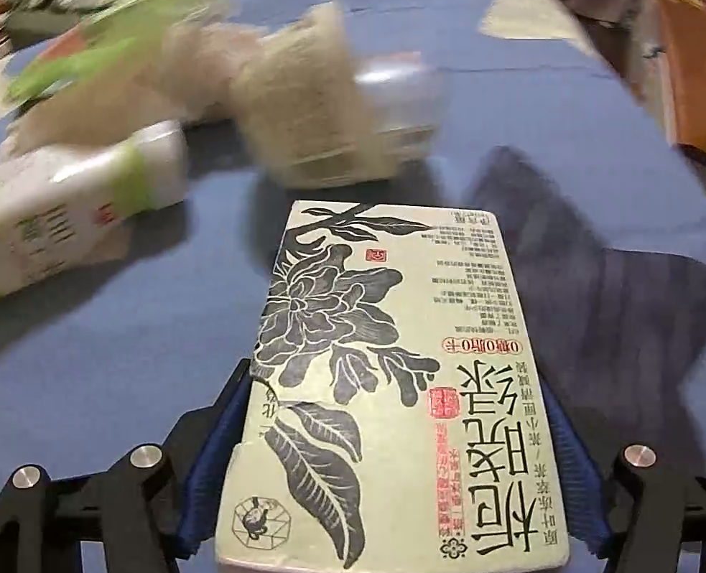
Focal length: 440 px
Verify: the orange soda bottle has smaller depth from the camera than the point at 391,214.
Not in the image.
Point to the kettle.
Not found.
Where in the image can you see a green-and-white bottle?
45,223
